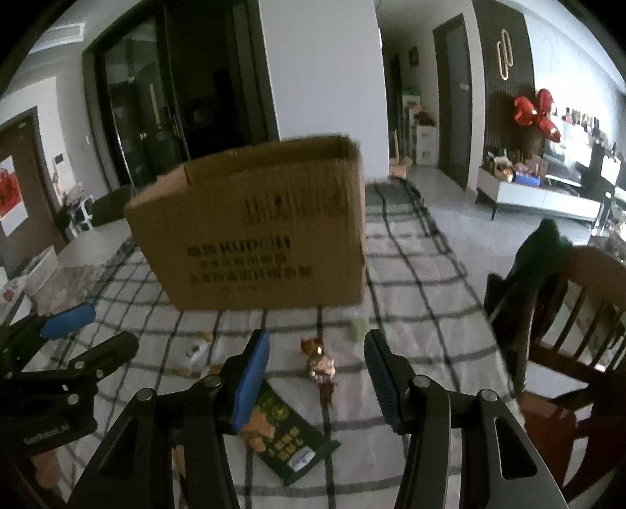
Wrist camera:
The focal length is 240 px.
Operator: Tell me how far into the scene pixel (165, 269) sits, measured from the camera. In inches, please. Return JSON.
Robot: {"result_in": 9}
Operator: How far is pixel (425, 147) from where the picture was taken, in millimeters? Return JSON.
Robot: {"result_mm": 2857}
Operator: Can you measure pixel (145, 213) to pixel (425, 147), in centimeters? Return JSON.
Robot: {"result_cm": 359}
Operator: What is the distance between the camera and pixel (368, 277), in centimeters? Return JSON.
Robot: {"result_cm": 29}
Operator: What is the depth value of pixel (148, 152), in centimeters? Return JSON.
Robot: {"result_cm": 135}
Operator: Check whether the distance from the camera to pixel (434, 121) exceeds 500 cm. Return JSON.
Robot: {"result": false}
